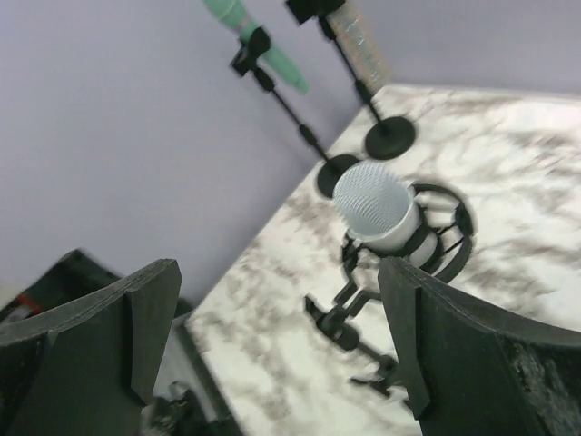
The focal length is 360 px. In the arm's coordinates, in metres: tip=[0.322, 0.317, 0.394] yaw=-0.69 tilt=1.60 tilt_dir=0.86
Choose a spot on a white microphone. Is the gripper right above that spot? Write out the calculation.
White microphone: pixel (378, 209)
Where the gripper would land: (467, 432)
Offset right in the image ≈ 0.030 m, after correcting for the viewing angle (in raw pixels, the point is left of the landing spot)
Offset up in the image ≈ 0.074 m
Image right, in the arm's axes = (cos(yaw), sin(yaw)) = (cos(-0.69), sin(-0.69)) = (0.771, -0.637)
Image up, in the arm's axes = (-sin(yaw), cos(yaw)) = (0.637, 0.771)
Move = offset right × image right + offset up × image up = 0.030 × (0.771, -0.637) + 0.074 × (0.637, 0.771) = (0.070, 0.038) m
Goal = tip + move = (0.322, 0.317) + (0.070, 0.038) = (0.392, 0.355) m
Distance to move = √(0.070² + 0.038²) = 0.080 m
Lined up (within 0.02 m)? 0.080 ≥ 0.02, so no
